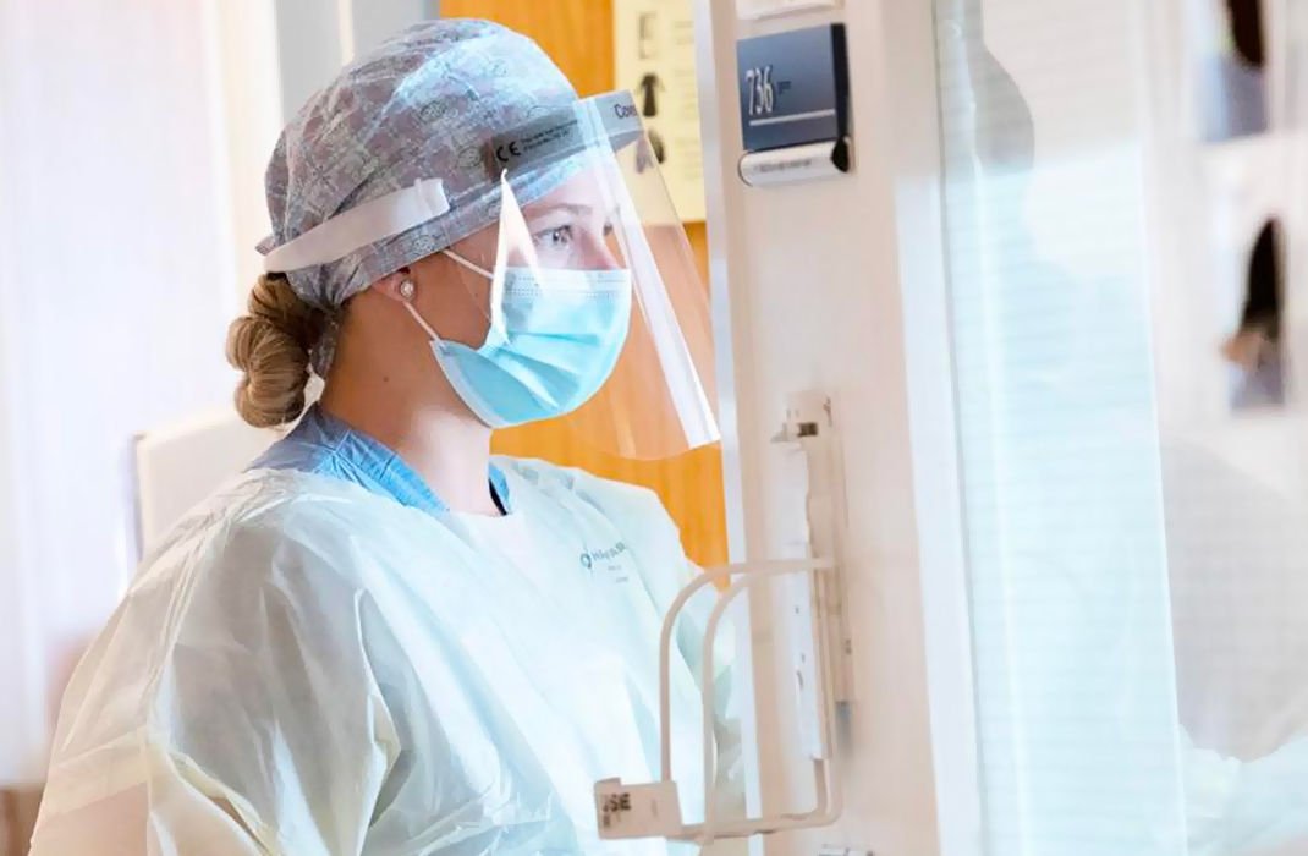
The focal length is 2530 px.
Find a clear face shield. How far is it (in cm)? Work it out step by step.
Position in the image: (593, 292)
Edges: (566, 111), (616, 454)
Apparent size = √((616 − 566)² + (454 − 111)²) = 347 px
Physical size ≈ 20.3 cm
Depth = focal length × physical size / apparent size = 2530 × 20.3 / 347 = 148.0 cm
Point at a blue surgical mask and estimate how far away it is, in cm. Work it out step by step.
Position in the image: (539, 343)
Edges: (455, 390), (631, 289)
Apparent size = √((631 − 455)² + (390 − 289)²) = 203 px
Physical size ≈ 12.2 cm
Depth = focal length × physical size / apparent size = 2530 × 12.2 / 203 = 152.0 cm
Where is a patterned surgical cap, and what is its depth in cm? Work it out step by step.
Position in the image: (408, 146)
Edges: (262, 250), (534, 43)
Apparent size = √((534 − 262)² + (250 − 43)²) = 342 px
Physical size ≈ 20.6 cm
Depth = focal length × physical size / apparent size = 2530 × 20.6 / 342 = 152.4 cm
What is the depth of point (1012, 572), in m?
1.249
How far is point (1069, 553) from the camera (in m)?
1.234
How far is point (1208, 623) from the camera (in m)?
1.194
